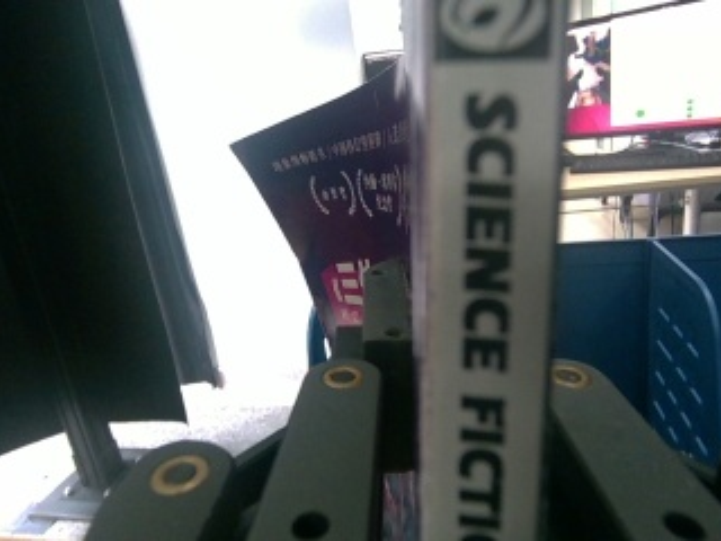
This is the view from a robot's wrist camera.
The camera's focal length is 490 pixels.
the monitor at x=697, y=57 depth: 52 in.
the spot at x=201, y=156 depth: 70 in.
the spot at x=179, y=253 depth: 70 in.
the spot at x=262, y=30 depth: 66 in.
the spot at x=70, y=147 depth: 51 in.
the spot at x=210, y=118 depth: 69 in.
